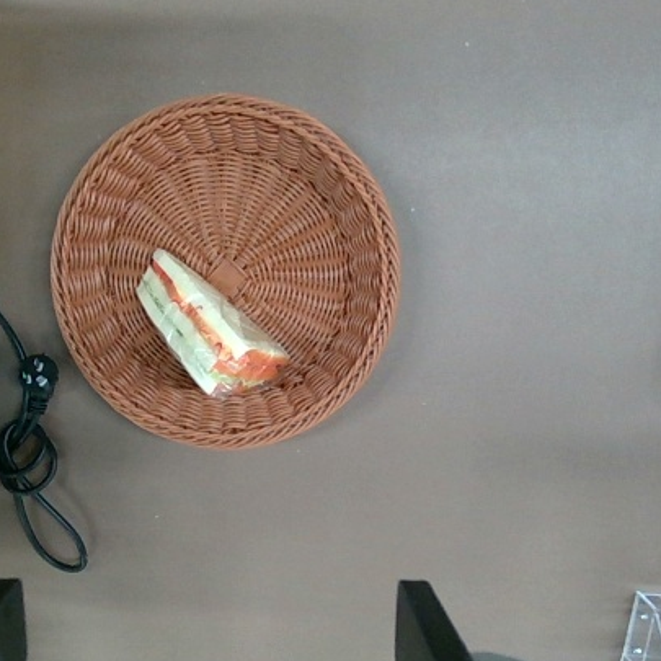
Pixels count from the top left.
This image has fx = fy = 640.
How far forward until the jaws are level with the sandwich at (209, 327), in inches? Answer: The sandwich at (209, 327): 13.3 inches.
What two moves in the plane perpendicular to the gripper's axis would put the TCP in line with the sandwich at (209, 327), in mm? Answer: It's 26 millimetres left and 43 millimetres up in the gripper's frame.
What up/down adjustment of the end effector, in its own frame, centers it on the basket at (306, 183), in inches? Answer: The up/down offset of the basket at (306, 183) from the tool axis, in gripper coordinates, is 6.4 inches up.
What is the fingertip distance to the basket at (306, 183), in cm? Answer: My estimate: 44.9 centimetres.
